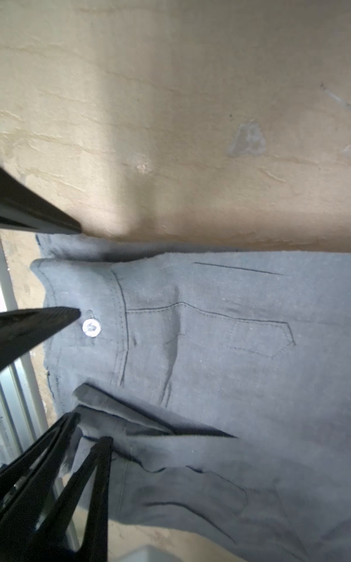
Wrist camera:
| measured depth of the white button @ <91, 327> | 13 centimeters |
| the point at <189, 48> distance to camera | 10 centimeters |
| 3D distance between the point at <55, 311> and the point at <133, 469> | 17 centimeters |
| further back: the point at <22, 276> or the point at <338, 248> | the point at <22, 276> |
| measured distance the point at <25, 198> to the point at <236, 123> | 10 centimeters |
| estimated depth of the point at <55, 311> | 9 centimeters |
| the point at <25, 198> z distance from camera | 6 centimeters |
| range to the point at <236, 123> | 10 centimeters |
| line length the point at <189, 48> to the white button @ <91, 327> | 16 centimeters |
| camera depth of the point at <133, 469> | 17 centimeters |
